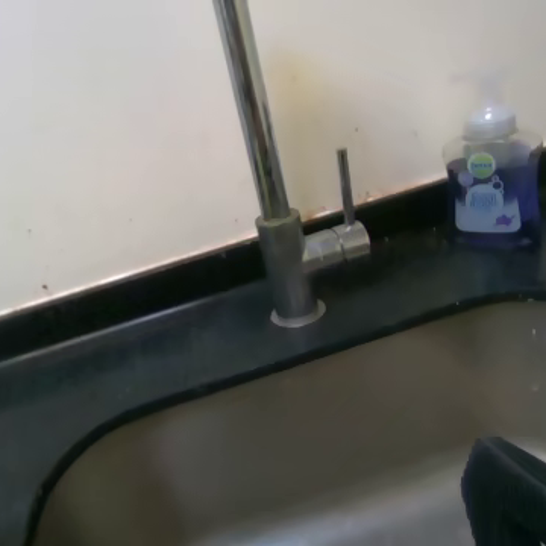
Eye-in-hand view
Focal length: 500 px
**Question:** Suppose I rotate this shot 90° counterclockwise to make it portrait. Will the soap bottle near (490, 156) sit lower or higher in the frame than the faucet? Return JSON.
**Answer:** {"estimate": "higher"}

**Question:** Suppose the soap bottle near (490, 156) and the faucet switched positions. On which side of the faucet would the soap bottle near (490, 156) then be, right or left? Return JSON.
**Answer:** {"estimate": "left"}

